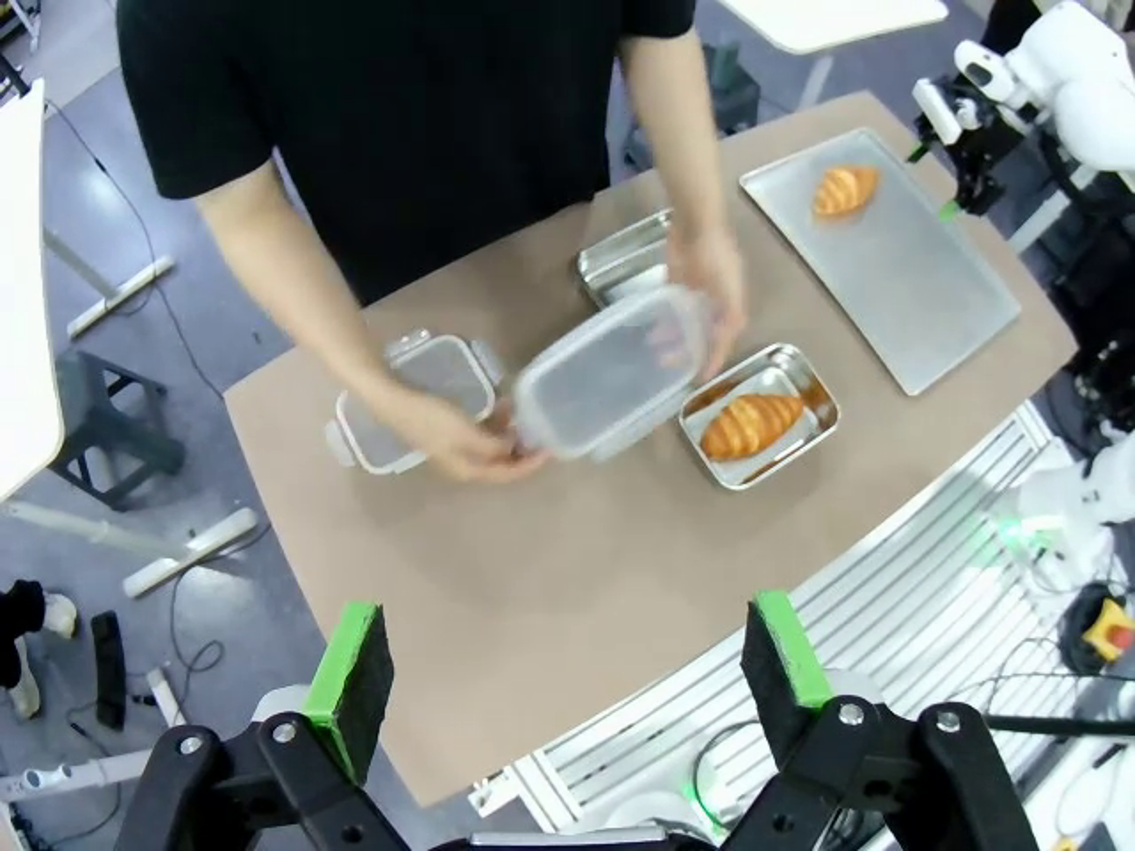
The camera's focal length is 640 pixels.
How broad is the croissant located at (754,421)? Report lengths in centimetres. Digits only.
6.6
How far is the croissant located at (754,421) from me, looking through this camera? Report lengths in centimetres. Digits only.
73.9
